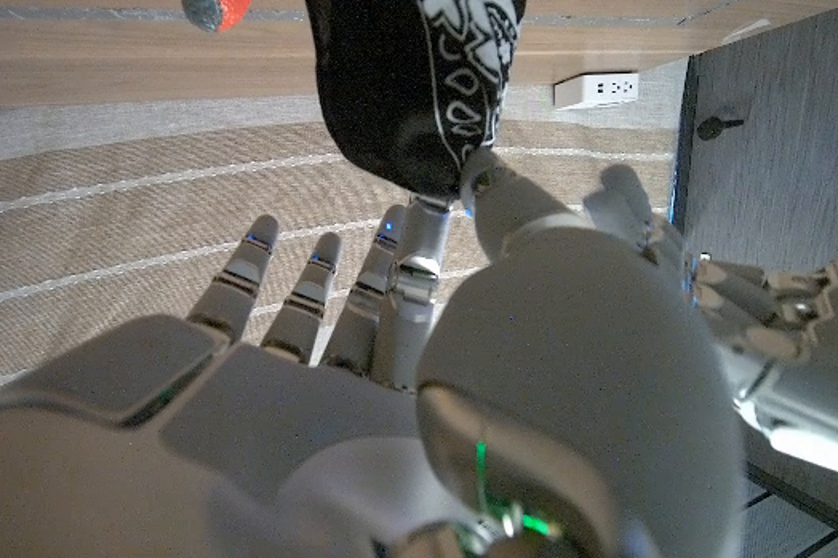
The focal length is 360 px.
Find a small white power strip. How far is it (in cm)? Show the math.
Position in the image: (600, 88)
Edge pixels: (551, 93), (639, 86)
Apparent size = sqrt((639 - 551)^2 + (93 - 86)^2) = 88 px
Actual size: about 16.1 cm
Depth = focal length * actual size / apparent size = 360 * 16.1 / 88 = 65.9 cm
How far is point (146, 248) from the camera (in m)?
0.533
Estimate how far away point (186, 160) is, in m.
0.528
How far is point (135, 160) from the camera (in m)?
0.508
